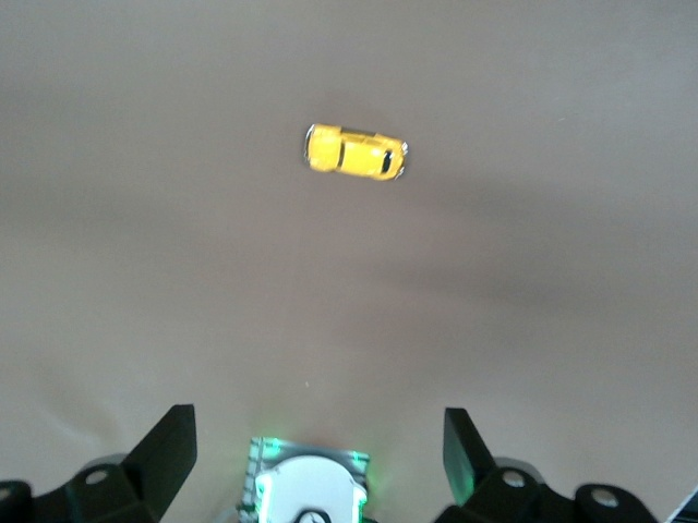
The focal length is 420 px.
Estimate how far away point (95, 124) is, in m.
0.469
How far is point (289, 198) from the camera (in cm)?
50.8
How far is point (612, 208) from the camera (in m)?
0.504
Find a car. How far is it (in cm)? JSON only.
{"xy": [356, 151], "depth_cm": 44.5}
